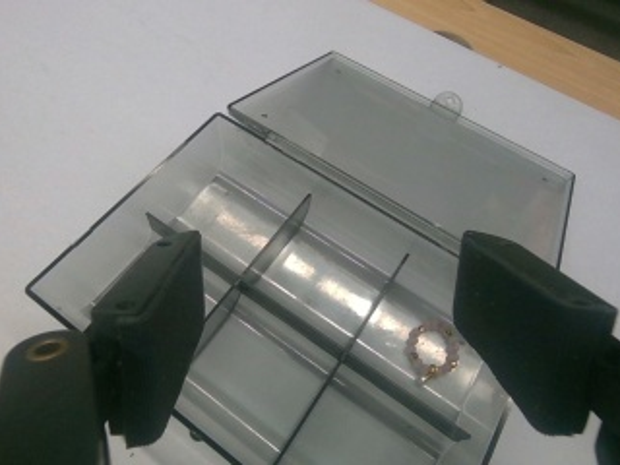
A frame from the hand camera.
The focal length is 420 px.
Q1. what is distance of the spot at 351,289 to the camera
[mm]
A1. Roughly 224 millimeters

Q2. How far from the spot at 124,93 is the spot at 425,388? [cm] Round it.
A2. Roughly 26 centimeters

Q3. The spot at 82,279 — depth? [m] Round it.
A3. Roughly 0.19 meters

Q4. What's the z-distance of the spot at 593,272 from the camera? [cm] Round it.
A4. Roughly 25 centimeters

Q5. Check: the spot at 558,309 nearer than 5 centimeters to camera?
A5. No

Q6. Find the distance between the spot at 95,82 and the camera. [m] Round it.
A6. Roughly 0.28 meters

